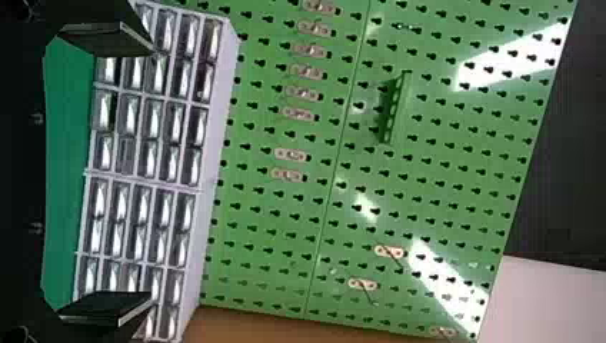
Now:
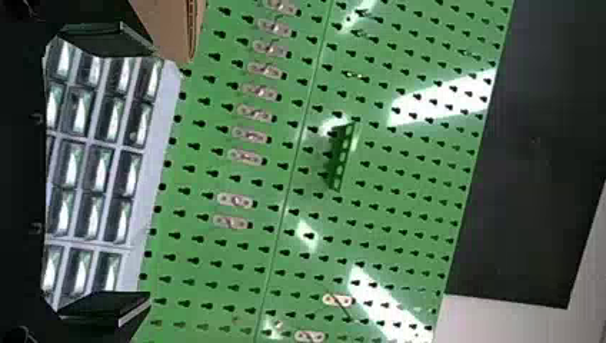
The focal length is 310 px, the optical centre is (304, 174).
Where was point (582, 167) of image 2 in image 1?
out of view
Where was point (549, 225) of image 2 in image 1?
out of view
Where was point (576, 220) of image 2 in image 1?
out of view
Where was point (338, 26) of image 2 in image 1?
out of view
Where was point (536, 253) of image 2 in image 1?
out of view
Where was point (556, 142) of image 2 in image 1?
out of view
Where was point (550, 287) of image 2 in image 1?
out of view
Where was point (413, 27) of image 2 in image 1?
out of view
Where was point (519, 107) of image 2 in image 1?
out of view
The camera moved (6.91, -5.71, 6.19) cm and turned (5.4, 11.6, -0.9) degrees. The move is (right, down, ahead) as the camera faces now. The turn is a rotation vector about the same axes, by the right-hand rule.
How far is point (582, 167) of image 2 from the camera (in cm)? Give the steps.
Match in image 1: out of view, so can't triangulate
Depth by eye ≈ 142.0 cm
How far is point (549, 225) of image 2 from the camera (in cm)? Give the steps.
Match in image 1: out of view, so can't triangulate
Depth by eye ≈ 142.0 cm
